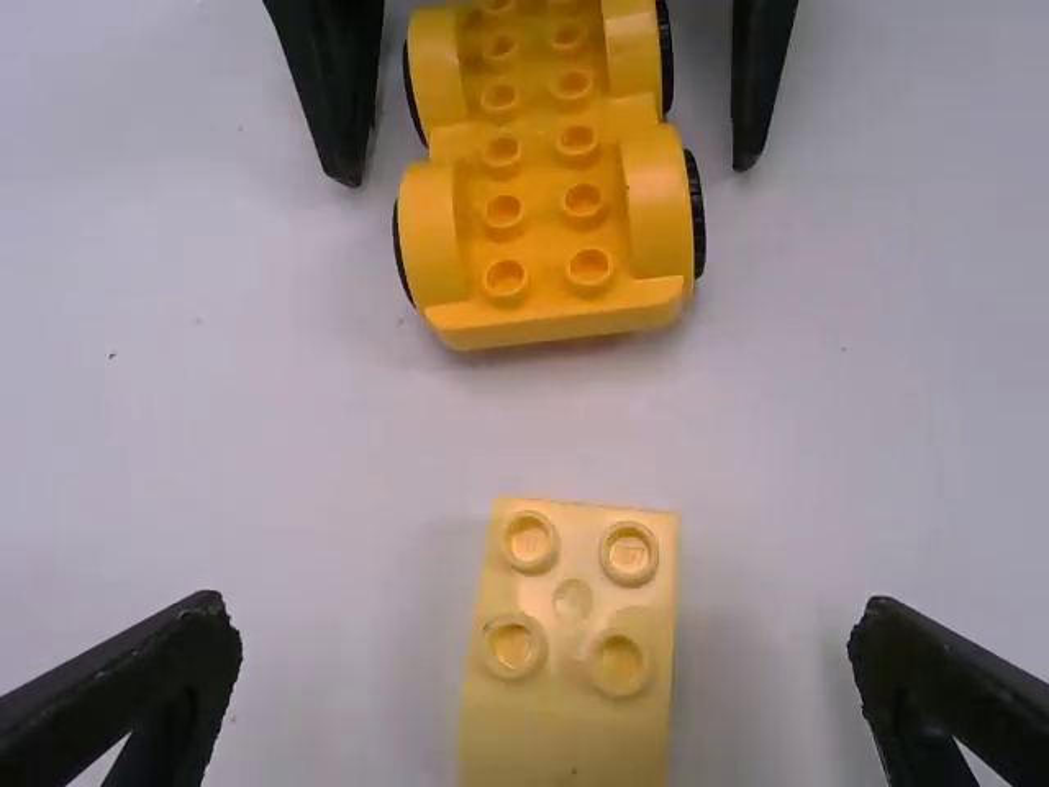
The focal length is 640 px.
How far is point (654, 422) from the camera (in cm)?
13.3
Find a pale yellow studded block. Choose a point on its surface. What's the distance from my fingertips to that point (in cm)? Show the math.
Where the fingertips would meet: at (541, 632), depth: about 9.5 cm
Pale yellow studded block: at (569, 663), depth: about 9.8 cm
Forward = object depth - fingertip depth = 9.8 - 9.5 = 0.3 cm
Right of the fingertips: about 0.4 cm
Down from the fingertips: about 0.6 cm
Straight-line distance = sqrt(forward^2 + right^2 + down^2) = sqrt(0.3^2 + 0.4^2 + 0.6^2) = 0.8 cm
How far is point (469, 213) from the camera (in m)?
0.134
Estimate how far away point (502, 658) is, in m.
0.099
